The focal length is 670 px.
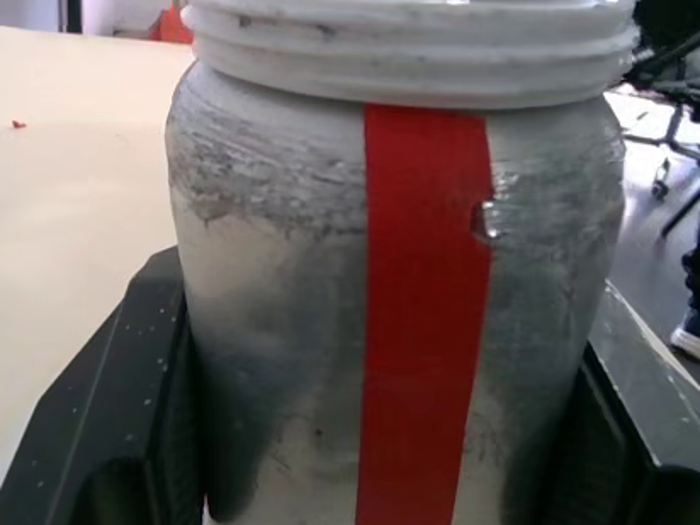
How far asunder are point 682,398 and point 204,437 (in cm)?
4.8

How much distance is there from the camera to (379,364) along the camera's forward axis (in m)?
0.061

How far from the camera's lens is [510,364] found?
63 millimetres

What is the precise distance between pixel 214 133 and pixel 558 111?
0.031m

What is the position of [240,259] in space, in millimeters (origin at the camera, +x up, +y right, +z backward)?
(0, -10, -60)

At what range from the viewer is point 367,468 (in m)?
0.066

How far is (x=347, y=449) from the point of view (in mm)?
65

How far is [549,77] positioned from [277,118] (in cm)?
2.3

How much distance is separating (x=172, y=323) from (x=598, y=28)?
5.0 cm

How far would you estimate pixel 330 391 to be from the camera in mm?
63

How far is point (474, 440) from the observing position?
6.6 centimetres

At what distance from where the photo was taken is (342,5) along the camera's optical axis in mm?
53

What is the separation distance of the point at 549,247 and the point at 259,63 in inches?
1.17

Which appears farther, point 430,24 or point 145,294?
point 145,294

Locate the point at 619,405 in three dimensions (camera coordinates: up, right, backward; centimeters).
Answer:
(-1.3, 2.5, -6.5)

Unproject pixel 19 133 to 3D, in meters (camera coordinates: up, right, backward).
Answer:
(0.078, -0.198, -0.387)

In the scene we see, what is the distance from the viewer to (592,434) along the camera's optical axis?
0.067 metres

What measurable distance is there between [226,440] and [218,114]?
3.4cm

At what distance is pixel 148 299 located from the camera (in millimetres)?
74
